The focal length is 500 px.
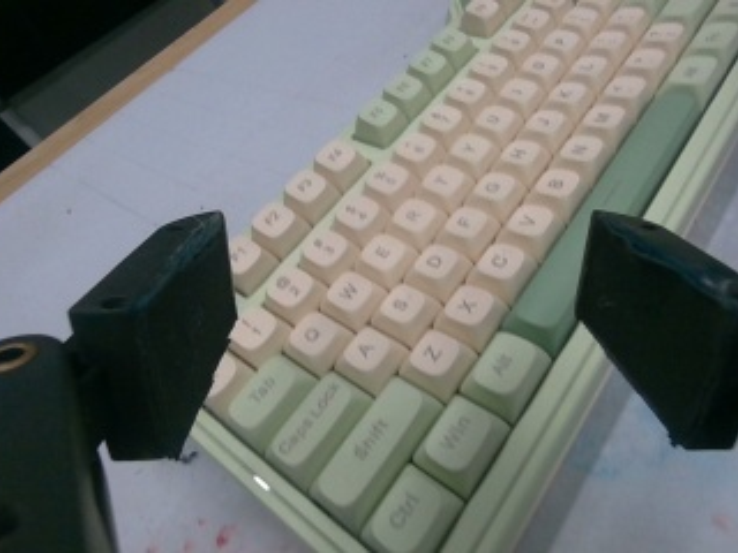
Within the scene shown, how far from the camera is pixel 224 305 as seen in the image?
10.4 cm

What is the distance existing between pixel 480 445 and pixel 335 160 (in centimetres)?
12.5

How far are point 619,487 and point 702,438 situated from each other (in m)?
0.070

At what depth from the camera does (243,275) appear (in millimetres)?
182

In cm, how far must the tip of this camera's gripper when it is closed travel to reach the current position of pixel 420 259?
6.2

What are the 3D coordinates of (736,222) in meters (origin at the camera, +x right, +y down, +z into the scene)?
(0.131, -0.019, 0.174)

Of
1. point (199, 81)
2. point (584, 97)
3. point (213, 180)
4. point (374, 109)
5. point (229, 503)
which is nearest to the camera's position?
point (229, 503)

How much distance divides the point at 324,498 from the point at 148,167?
0.265 metres

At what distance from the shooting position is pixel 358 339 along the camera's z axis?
0.512 ft

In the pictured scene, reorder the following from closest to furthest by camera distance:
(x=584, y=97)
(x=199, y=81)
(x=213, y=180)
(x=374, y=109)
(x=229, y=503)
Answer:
(x=229, y=503) → (x=584, y=97) → (x=374, y=109) → (x=213, y=180) → (x=199, y=81)

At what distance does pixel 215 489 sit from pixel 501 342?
111mm

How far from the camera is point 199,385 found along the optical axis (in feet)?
0.298

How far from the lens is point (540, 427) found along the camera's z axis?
0.435ft

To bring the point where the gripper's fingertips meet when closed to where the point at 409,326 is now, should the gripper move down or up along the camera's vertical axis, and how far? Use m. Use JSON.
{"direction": "down", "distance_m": 0.020}

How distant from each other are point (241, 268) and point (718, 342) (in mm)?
148

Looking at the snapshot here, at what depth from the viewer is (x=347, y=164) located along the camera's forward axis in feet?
0.660

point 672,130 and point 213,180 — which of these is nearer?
point 672,130

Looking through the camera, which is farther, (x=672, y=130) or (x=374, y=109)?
(x=374, y=109)

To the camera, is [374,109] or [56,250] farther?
[56,250]

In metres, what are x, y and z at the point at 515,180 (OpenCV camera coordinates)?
(0.052, -0.034, 0.177)

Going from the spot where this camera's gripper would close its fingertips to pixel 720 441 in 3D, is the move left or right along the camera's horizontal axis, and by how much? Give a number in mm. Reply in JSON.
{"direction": "right", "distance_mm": 49}

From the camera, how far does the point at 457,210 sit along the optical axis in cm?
17.6

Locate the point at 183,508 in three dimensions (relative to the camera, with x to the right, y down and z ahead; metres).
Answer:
(-0.064, 0.080, 0.173)

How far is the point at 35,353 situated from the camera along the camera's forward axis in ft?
0.237

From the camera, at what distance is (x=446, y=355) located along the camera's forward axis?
144 millimetres

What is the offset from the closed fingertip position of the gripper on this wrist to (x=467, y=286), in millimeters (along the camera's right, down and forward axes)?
(23, 8, 49)

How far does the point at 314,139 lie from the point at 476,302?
0.559ft
